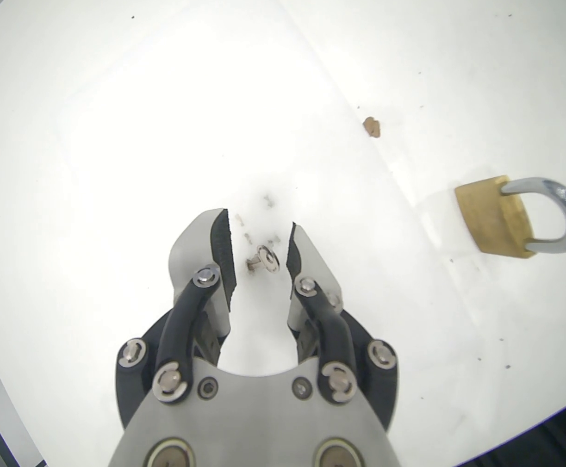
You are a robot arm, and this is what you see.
Tell me: the brass padlock located at 495,217 or the small brown scrap located at 370,127, which is nearer the camera?
the brass padlock
Please tell me the depth of point 237,326 as seen from the camera.
15.2 centimeters
How much distance separates the camera from point 190,201?
15.4 centimeters
At what distance from the camera does point 449,140 appear?
14.7 centimeters
What's the camera's distance to point 175,200?
15.4 centimeters
Work out how far point 277,332 is from the camera's viewpoint.
15.1 centimeters
